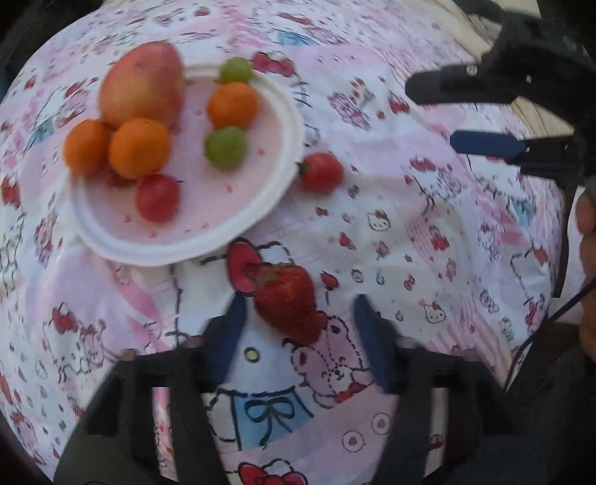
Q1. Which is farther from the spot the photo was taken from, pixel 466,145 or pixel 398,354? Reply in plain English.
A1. Pixel 466,145 is further away.

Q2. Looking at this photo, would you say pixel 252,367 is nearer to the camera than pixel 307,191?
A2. yep

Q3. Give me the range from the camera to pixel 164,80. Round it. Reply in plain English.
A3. Close to 11 centimetres.

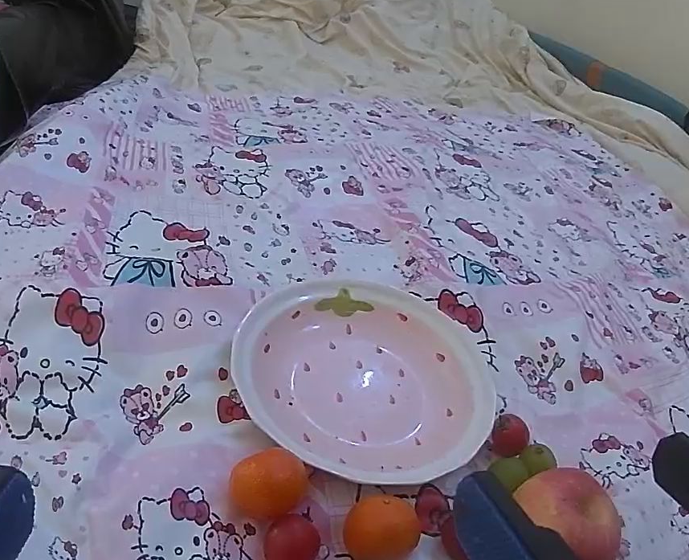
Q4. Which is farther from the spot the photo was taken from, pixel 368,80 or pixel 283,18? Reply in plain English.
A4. Pixel 283,18 is further away.

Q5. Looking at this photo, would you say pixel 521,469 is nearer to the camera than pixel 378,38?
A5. yep

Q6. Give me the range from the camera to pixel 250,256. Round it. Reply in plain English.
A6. Close to 45 centimetres.

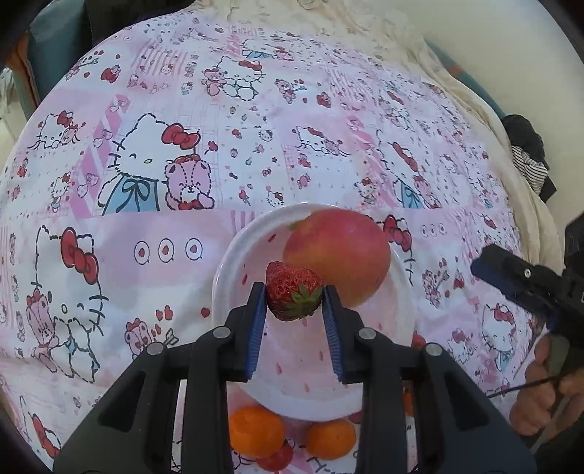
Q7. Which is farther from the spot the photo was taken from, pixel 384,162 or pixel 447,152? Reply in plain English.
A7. Pixel 447,152 is further away.

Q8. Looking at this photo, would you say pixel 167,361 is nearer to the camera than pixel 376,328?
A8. yep

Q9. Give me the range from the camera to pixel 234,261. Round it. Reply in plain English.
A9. Close to 17 centimetres.

